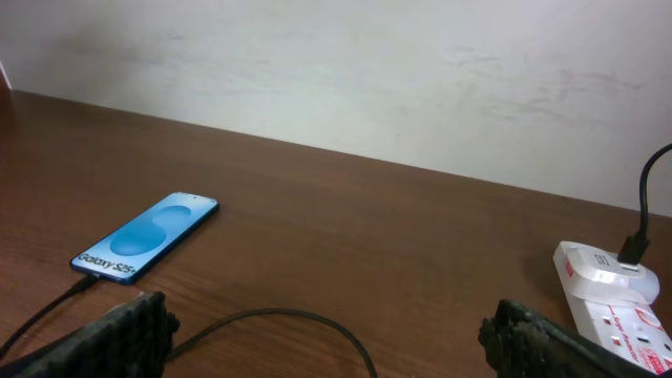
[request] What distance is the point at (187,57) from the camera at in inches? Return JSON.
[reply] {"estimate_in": 26.5}
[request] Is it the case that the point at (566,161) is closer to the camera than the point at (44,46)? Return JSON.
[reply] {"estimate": true}
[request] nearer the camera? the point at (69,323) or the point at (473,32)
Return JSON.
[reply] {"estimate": "point at (69,323)"}
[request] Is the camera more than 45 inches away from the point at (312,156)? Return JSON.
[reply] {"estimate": false}
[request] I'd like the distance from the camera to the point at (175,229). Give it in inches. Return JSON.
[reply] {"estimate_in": 15.5}
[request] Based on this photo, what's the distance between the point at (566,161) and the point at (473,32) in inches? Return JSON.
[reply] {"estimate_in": 10.1}
